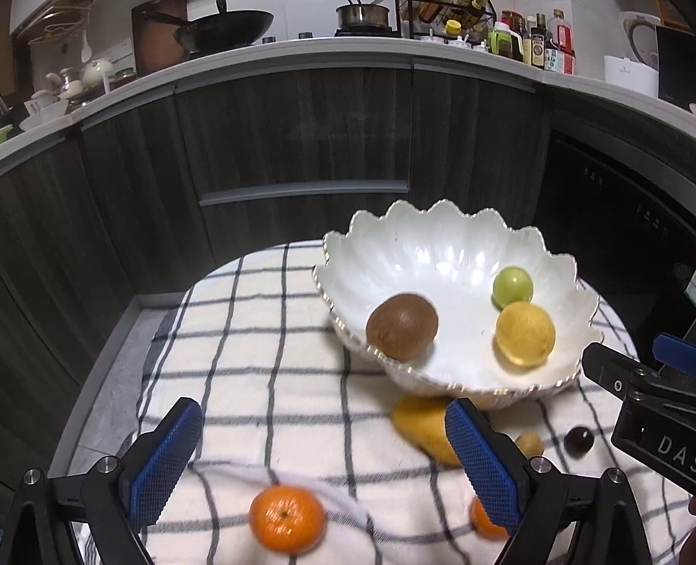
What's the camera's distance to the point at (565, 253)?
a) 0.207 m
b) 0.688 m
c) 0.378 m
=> b
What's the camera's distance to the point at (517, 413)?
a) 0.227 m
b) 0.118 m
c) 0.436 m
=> a
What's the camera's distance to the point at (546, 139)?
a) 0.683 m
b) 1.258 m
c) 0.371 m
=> a
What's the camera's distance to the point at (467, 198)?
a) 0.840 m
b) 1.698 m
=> a
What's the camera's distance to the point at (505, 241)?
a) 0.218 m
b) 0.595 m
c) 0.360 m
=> c
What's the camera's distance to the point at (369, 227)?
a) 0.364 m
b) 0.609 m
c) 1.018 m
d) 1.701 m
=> a
